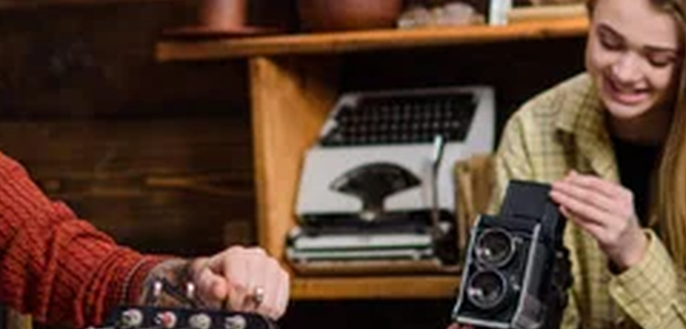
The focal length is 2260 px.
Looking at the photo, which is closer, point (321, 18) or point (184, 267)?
point (184, 267)

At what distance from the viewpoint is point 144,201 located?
4.70 meters

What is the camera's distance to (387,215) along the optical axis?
415 cm

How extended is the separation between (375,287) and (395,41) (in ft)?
1.47

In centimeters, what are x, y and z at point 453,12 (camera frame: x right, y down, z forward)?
(20, -28, 418)

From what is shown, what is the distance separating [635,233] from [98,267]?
92 centimetres

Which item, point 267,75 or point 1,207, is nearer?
point 1,207

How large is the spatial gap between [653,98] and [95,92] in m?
1.70

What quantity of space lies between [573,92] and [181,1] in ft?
4.33

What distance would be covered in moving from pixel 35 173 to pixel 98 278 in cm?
229

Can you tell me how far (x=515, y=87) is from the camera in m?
4.36

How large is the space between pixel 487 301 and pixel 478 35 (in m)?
1.08

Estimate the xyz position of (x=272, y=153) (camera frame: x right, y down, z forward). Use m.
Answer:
(-0.13, -0.02, 4.23)

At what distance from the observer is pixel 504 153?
3.58 metres

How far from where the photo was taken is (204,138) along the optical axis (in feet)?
15.2

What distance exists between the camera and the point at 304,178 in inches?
167

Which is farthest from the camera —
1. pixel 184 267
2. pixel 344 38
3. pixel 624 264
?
pixel 344 38

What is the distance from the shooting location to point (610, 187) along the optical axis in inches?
124

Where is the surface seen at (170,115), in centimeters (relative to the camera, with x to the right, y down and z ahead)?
(-36, -10, 468)

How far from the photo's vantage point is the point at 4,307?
9.77ft

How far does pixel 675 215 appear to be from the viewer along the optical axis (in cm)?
329

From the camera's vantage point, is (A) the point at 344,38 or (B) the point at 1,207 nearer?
(B) the point at 1,207

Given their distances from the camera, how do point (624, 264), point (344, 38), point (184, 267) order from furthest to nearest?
point (344, 38) > point (624, 264) > point (184, 267)
